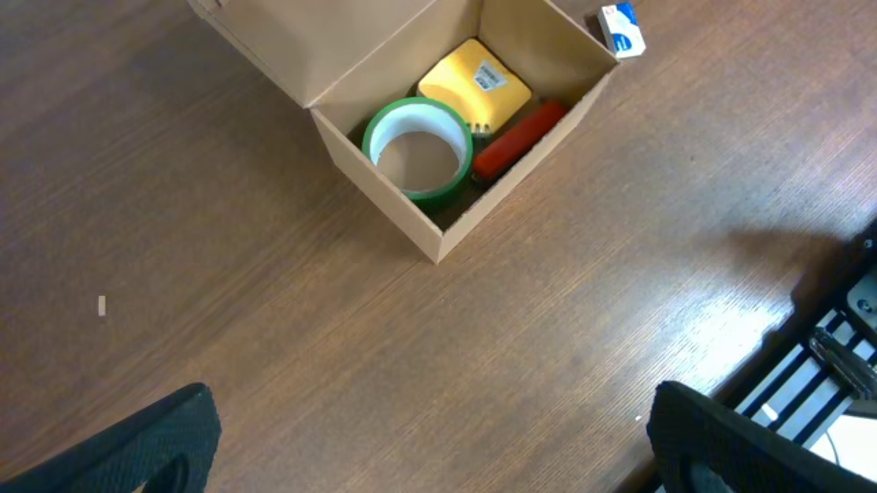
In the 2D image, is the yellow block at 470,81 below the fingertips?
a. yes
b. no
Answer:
b.
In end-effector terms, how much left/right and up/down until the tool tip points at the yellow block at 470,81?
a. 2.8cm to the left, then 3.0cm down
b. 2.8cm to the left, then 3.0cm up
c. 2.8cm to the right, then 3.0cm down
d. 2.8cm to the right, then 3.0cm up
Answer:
d.
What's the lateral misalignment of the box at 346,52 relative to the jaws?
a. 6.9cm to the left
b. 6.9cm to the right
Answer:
a.
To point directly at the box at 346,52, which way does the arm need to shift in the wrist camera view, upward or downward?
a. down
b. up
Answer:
b.
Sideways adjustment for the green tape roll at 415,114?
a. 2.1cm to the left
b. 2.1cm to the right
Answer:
a.
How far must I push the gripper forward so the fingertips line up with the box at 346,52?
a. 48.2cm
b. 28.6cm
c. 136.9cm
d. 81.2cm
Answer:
b.
